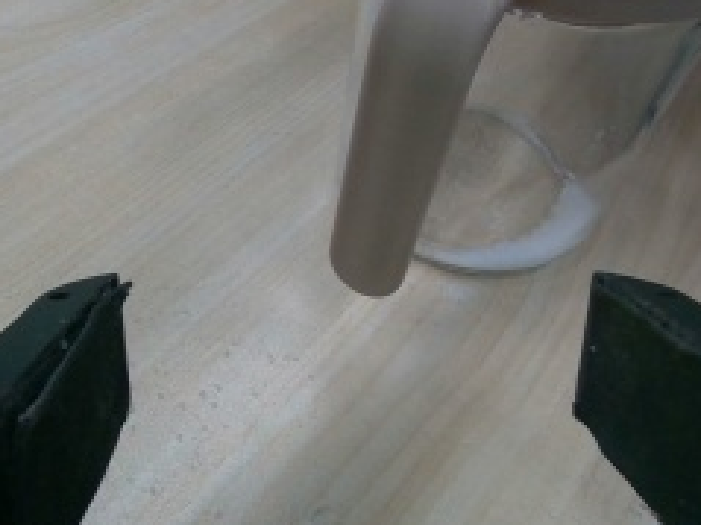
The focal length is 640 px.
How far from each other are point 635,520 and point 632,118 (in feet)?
0.289

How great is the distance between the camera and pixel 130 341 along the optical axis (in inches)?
5.95

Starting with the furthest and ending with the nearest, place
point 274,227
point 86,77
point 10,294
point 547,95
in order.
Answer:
point 86,77 → point 274,227 → point 10,294 → point 547,95

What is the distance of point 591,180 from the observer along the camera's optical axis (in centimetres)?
16.4

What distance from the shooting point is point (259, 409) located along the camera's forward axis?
14.5 centimetres

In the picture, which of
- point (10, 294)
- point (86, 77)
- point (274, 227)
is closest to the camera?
point (10, 294)

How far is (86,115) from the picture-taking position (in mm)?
200

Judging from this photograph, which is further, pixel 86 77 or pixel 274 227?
pixel 86 77

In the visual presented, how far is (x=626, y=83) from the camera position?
13.5 centimetres

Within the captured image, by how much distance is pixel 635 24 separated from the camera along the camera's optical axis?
11.8cm

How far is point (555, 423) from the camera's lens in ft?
0.504

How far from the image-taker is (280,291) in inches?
6.56

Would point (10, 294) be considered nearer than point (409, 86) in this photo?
No

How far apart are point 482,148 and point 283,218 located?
63mm

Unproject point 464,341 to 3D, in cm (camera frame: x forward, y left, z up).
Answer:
(16.5, -2.9, -2.0)

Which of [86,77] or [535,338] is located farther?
[86,77]

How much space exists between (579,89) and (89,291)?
10.3 cm

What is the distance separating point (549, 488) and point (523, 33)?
0.315ft

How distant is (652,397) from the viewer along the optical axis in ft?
0.271

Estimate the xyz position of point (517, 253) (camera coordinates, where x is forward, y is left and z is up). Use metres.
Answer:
(0.174, -0.044, 0.002)

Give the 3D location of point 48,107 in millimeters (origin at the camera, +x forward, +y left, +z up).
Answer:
(200, 98, 50)

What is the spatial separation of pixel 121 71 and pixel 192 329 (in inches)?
4.36
